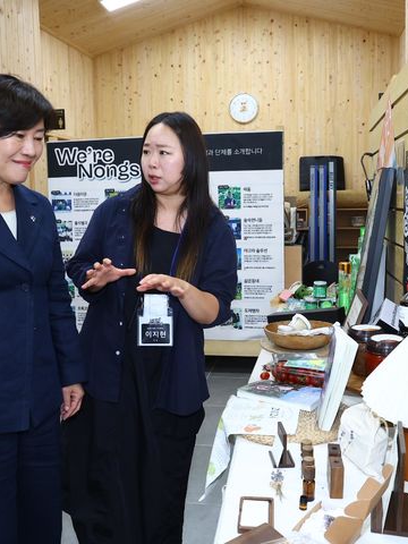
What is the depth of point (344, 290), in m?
2.94
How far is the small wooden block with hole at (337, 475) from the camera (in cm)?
114.4
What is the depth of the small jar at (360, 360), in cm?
180.7
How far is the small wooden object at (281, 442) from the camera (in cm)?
134.5
